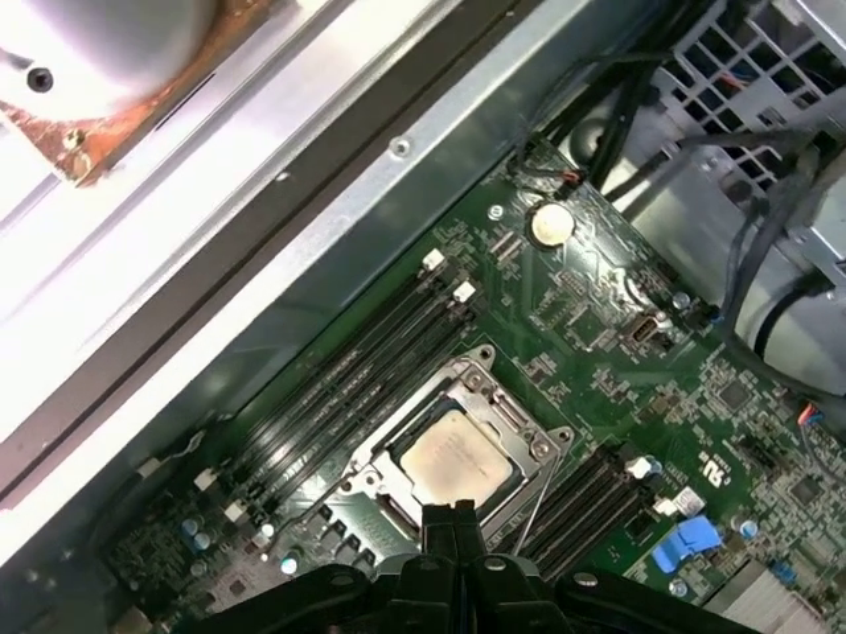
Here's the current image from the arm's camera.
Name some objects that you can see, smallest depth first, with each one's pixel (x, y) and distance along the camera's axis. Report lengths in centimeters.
black cable: [735, 254], 20.1 cm
black cable: [783, 138], 22.3 cm
black memory slot: [339, 400], 25.6 cm
black memory slot: [319, 388], 25.6 cm
green motherboard: [592, 334], 25.7 cm
black cable: [813, 284], 26.5 cm
copper heatsink: [79, 152], 27.2 cm

